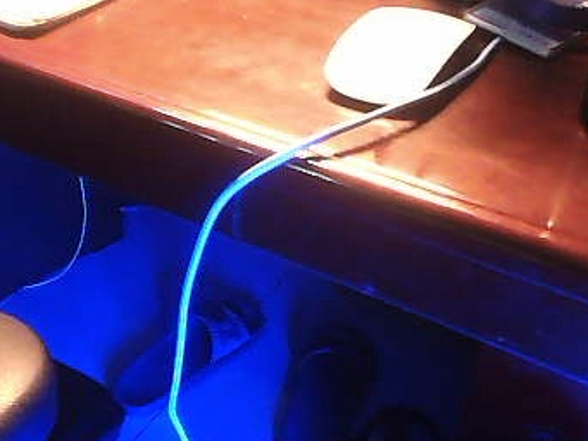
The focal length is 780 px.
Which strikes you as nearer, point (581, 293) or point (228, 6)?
point (581, 293)

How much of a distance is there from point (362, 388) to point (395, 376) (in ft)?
0.21

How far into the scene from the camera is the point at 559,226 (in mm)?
329

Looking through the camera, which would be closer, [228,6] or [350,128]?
[350,128]

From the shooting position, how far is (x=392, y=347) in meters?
1.29

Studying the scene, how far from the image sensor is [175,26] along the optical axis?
0.47 meters

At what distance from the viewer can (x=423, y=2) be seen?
1.675 feet

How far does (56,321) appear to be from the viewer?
54.71 inches

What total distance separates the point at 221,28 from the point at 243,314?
0.92m

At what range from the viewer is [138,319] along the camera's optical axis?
4.592 feet

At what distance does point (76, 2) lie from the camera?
477 millimetres

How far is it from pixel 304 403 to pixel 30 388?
89.7 centimetres

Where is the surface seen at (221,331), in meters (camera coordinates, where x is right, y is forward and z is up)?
(-0.118, 1.271, -0.181)

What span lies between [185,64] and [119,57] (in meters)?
0.04

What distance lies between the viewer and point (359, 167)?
35.7 cm

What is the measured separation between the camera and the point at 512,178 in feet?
1.17

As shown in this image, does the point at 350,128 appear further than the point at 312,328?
No

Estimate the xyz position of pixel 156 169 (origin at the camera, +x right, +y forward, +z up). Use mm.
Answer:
(-73, 407, 27)

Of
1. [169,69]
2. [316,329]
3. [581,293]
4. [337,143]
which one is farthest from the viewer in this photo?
[316,329]

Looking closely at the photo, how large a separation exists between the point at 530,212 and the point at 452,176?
0.04 m

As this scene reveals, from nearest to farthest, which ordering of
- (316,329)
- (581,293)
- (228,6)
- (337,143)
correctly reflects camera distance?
(581,293) → (337,143) → (228,6) → (316,329)

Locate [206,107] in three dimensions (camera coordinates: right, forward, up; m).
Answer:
(-0.045, 0.396, 0.058)

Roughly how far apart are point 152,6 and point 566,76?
9.90 inches
